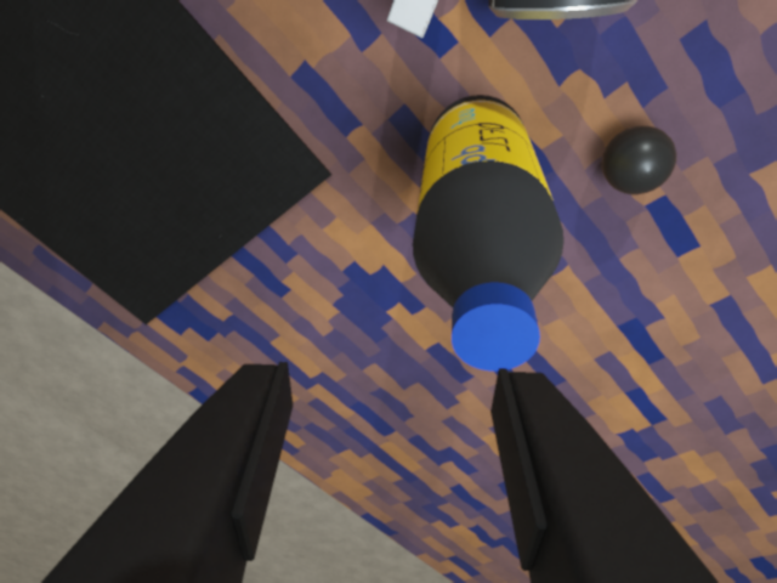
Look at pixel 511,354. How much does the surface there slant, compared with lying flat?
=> about 0 degrees
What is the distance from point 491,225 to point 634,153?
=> about 161 mm
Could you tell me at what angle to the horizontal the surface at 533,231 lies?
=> about 64 degrees
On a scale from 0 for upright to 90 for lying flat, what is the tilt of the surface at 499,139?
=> about 0 degrees
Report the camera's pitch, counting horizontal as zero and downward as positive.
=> about 55 degrees
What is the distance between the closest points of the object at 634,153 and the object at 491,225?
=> about 47 mm
